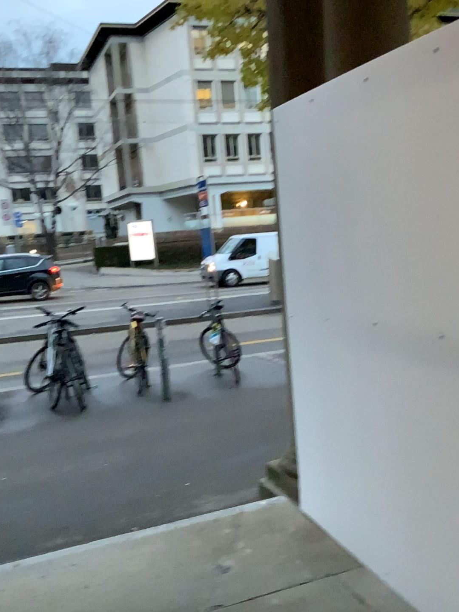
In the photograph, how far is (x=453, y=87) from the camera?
7.03 feet

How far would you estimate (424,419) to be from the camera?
249 centimetres

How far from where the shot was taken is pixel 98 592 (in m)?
2.92

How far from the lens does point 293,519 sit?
3478 mm

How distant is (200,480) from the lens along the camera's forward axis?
4.70 meters

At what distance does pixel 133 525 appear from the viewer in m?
4.20

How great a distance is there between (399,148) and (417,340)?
705mm

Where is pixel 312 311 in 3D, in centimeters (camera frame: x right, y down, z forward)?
(41, 3, 330)

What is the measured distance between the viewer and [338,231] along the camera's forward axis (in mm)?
2993

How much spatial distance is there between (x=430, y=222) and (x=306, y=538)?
5.64 feet

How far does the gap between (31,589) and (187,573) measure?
0.70 meters

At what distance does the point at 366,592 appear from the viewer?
8.88 ft

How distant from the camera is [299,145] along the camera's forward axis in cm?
323

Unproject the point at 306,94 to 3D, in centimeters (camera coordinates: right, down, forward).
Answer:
(36, -99, 319)

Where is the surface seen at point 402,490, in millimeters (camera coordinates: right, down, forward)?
(693, 740, 2676)

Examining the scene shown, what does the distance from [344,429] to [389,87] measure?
1.51 m
